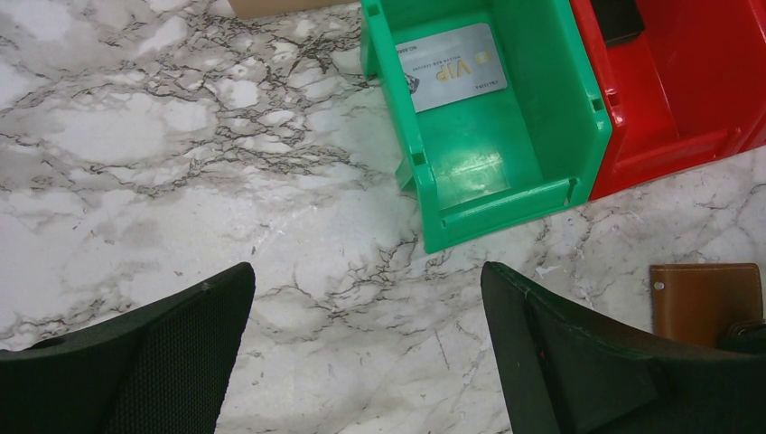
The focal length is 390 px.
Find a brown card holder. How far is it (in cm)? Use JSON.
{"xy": [705, 294], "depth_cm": 29.2}
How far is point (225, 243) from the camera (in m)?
0.284
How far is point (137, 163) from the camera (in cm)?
28.3
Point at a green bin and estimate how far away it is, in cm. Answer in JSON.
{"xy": [503, 146], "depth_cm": 30.2}
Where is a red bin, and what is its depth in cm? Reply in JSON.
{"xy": [682, 77], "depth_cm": 29.6}
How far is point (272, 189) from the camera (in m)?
0.289
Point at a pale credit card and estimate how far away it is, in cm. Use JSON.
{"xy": [451, 61], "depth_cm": 30.1}
